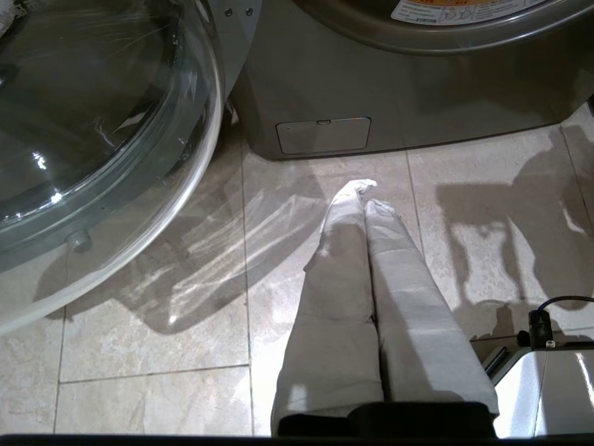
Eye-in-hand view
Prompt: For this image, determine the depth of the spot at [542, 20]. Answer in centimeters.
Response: 49.8

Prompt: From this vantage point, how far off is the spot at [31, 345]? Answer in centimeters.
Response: 73.8

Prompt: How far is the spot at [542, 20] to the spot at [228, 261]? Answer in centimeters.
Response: 61.9

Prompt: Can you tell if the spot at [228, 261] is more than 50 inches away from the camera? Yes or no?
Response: no

